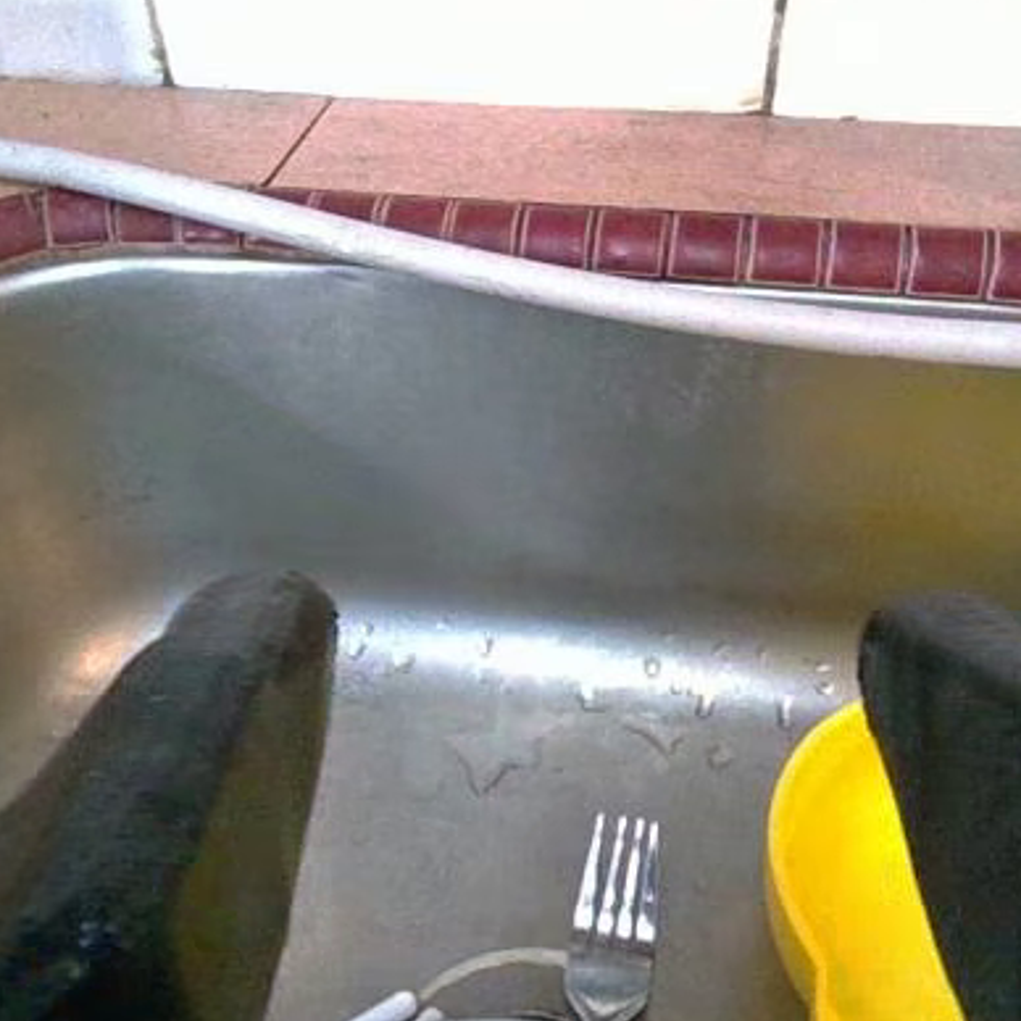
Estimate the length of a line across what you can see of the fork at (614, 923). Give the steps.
Physical span ~ 2.5 cm
Edges: (571, 916), (657, 930)
Apparent span = sqrt((657 - 571)**2 + (930 - 916)**2) = 87 px
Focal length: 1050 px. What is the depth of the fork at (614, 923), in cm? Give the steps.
Distance = focal length * physical span / apparent span = 1050 * 2.5 / 87 = 30.2 cm
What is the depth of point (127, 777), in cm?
6.3
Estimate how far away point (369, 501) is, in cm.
31.7
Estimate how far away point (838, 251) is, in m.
0.26
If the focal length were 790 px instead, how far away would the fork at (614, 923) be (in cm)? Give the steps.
Distance = focal length * physical span / apparent span = 790 * 2.5 / 87 = 22.7 cm
